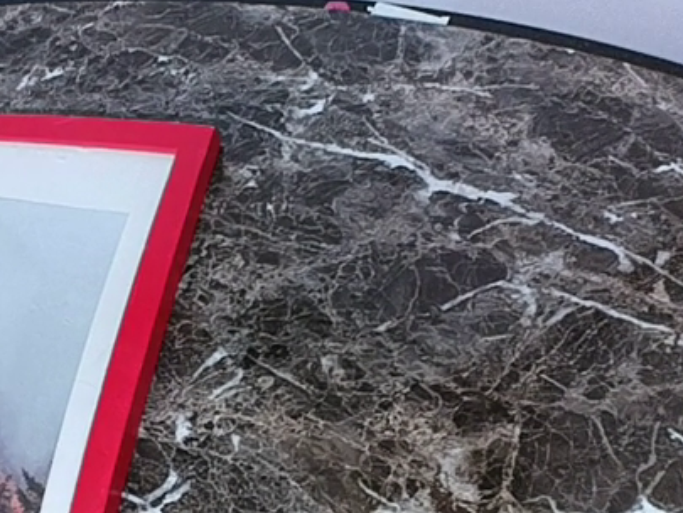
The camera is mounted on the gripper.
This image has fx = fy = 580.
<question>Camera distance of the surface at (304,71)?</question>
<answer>~398 mm</answer>
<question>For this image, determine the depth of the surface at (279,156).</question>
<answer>~369 mm</answer>
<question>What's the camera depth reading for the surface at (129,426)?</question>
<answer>~288 mm</answer>
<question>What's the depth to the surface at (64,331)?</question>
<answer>~310 mm</answer>
